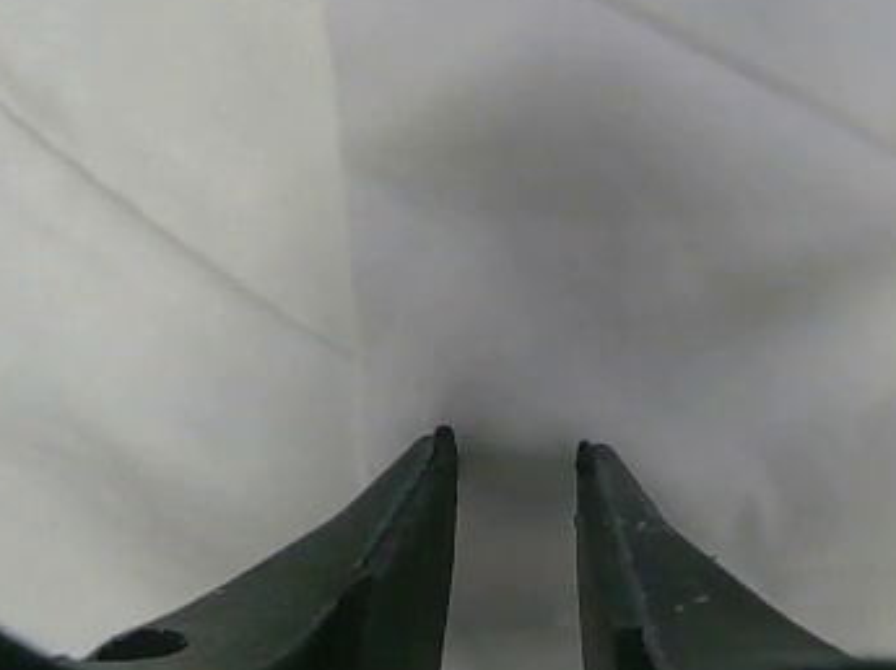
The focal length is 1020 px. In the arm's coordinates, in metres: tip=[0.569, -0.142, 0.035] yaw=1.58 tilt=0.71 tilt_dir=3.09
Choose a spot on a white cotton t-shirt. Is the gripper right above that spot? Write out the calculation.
White cotton t-shirt: pixel (845, 115)
Where the gripper would land: (513, 436)
Gap right in the image ≈ 0.049 m
Gap up in the image ≈ 0.052 m
Image right, in the arm's axes = (cos(yaw), sin(yaw)) = (cos(1.58), sin(1.58)) = (-0.009, 1.000)
Image up, in the arm's axes = (-sin(yaw), cos(yaw)) = (-1.000, -0.009)
Move = gap right × image right + gap up × image up = 0.049 × (-0.009, 1.000) + 0.052 × (-1.000, -0.009) = (-0.052, 0.049) m
Goal = tip + move = (0.569, -0.142) + (-0.052, 0.049) = (0.517, -0.093) m
Distance to move = √((-0.052)² + 0.049²) = 0.071 m
Lined up (within 0.02 m)? 0.071 ≥ 0.02, so no
